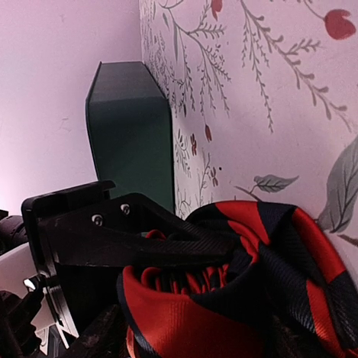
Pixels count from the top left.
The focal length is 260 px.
**Quick one: gripper-relative move to the coil located at (263, 253), all three components? Use a full sentence.**
Your fingertips get to the coil located at (263, 253) if you move the hand 2.4 centimetres right, 3.1 centimetres up and 0.1 centimetres forward.

